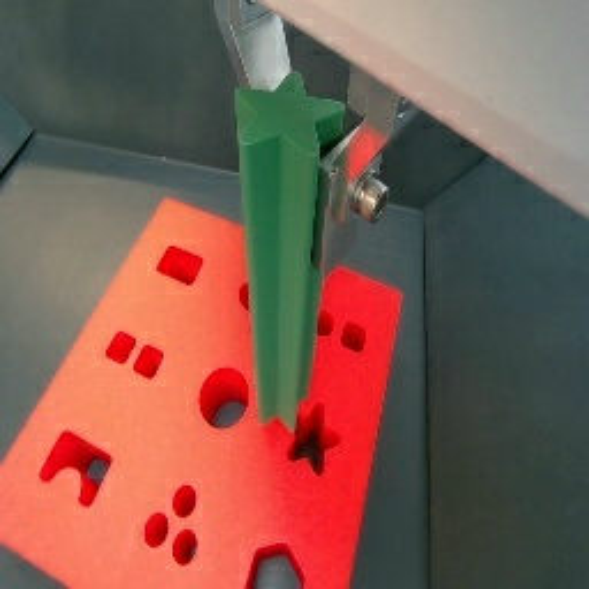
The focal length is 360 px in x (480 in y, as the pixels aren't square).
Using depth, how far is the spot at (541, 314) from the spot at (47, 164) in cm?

about 52.4 centimetres

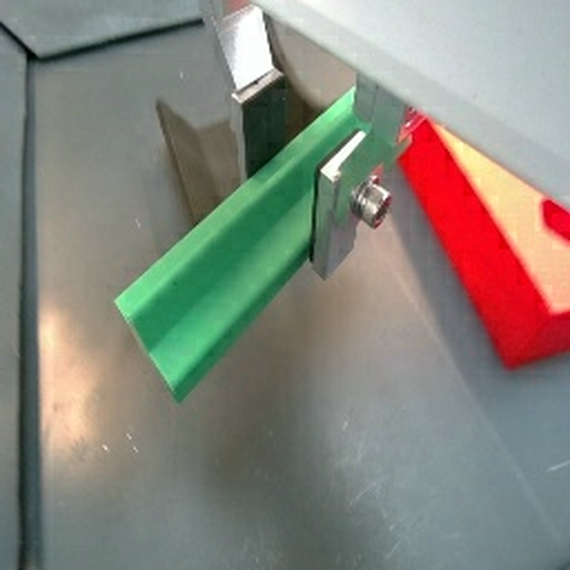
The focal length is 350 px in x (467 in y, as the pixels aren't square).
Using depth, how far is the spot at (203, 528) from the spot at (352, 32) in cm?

about 17.9 centimetres

